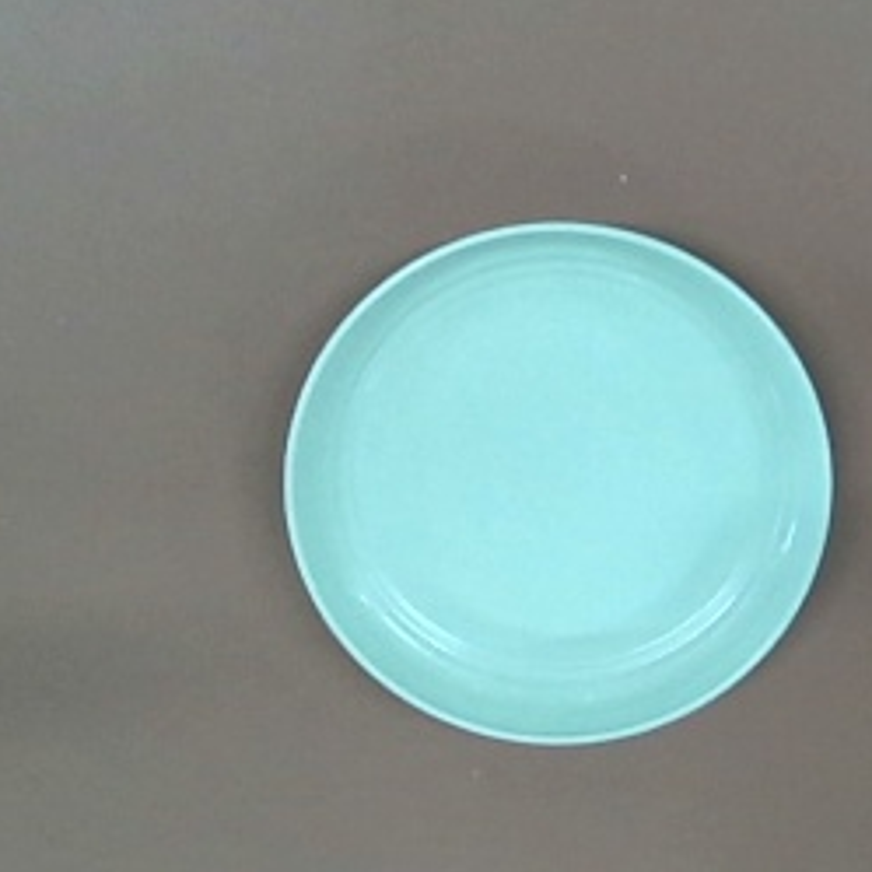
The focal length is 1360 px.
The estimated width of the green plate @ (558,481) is 8 inches.
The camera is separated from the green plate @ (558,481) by 20 inches.
